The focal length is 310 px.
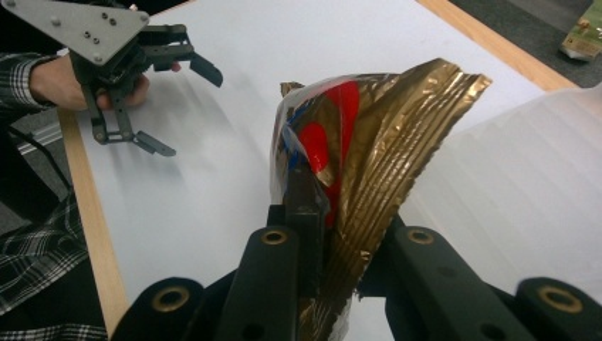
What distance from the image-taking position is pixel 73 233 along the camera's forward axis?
1.426ft

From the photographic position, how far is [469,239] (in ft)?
0.936

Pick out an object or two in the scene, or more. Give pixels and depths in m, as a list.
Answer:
- gold snack bag (369,164): 0.073 m

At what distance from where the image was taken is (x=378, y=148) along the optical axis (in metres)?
0.072

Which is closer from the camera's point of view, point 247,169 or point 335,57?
point 247,169

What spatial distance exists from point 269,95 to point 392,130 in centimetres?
33.5

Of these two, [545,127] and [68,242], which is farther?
[68,242]

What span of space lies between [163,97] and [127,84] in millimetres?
102

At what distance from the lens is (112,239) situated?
316mm

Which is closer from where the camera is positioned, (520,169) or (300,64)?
(520,169)

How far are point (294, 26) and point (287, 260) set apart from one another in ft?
1.473

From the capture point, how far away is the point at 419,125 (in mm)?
69

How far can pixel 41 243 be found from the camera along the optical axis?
394mm

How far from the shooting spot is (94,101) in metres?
0.289

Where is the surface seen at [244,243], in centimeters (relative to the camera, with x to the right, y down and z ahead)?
(-5.4, 7.2, 30.3)

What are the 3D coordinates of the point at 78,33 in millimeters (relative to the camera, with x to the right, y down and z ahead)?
(-178, -110, 245)

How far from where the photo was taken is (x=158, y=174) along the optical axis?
34.9 cm

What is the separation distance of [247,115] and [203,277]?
0.628 feet
